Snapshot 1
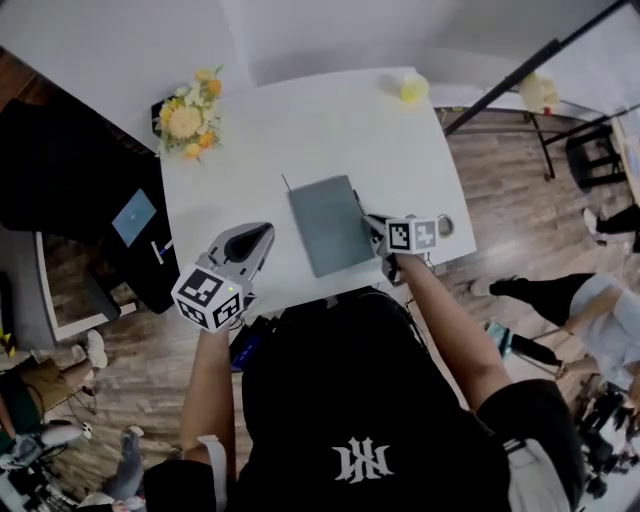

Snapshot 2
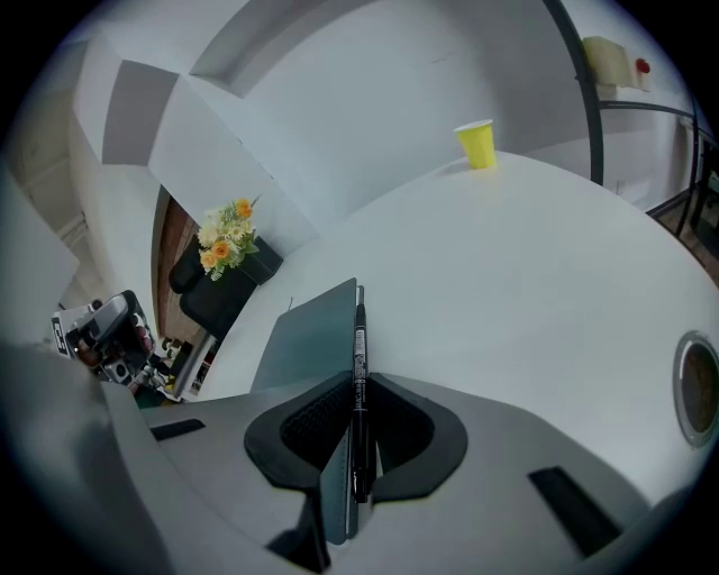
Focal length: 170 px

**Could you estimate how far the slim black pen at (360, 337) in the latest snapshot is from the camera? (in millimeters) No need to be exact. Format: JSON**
{"estimate_mm": 134}

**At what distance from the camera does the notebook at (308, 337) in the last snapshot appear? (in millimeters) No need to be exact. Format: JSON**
{"estimate_mm": 164}

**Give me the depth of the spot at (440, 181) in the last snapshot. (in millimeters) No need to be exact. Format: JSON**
{"estimate_mm": 274}

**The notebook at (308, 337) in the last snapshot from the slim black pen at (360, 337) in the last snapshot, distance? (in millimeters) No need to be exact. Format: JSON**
{"estimate_mm": 61}

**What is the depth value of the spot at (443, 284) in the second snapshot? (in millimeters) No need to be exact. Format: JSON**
{"estimate_mm": 134}

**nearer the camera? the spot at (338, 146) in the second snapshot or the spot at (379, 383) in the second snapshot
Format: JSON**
{"estimate": "spot at (379, 383) in the second snapshot"}

